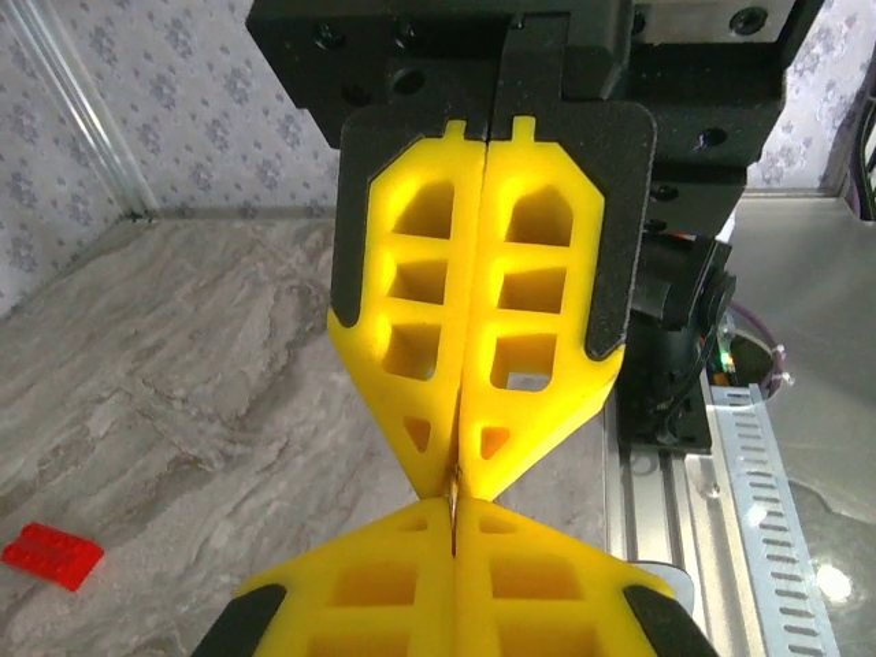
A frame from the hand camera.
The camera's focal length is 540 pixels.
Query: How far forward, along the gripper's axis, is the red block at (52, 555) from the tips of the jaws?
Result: Around 21.0 cm to go.
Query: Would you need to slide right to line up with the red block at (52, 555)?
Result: no
